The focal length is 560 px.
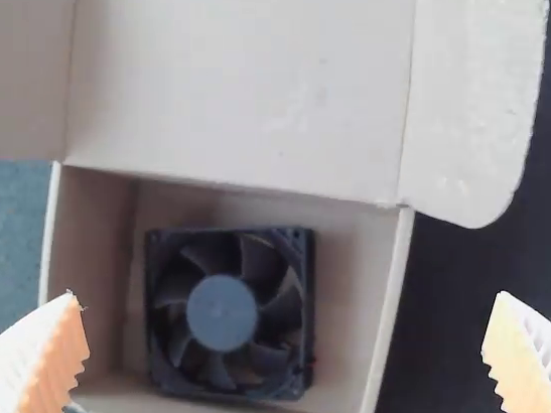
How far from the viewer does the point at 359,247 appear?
1.036 feet

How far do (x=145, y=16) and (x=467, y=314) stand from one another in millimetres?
237

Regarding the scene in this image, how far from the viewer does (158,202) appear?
1.132 ft

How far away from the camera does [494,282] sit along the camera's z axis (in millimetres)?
298

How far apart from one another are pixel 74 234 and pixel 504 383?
236mm

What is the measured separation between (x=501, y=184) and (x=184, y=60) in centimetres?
14.8

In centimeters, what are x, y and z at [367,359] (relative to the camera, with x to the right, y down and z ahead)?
(5.3, 8.9, 31.1)

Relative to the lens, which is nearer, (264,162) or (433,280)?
(264,162)

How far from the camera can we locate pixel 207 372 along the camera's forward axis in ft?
1.026

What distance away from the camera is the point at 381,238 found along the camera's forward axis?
0.313m

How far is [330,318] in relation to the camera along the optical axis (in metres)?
0.317

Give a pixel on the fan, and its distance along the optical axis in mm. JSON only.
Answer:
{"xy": [226, 314], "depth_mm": 301}

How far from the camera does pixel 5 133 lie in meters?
0.221

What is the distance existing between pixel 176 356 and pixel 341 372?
98mm

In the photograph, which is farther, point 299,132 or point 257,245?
point 257,245

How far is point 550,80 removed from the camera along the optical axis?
295 millimetres

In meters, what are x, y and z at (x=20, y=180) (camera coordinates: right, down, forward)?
(-0.192, -0.021, 0.377)

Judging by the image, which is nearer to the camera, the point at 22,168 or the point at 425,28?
the point at 425,28
